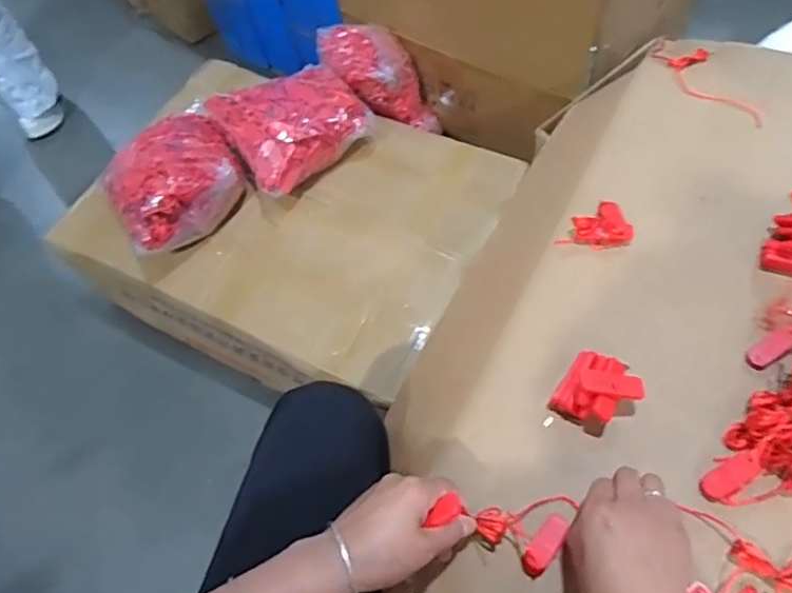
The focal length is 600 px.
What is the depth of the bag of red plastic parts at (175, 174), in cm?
90.4
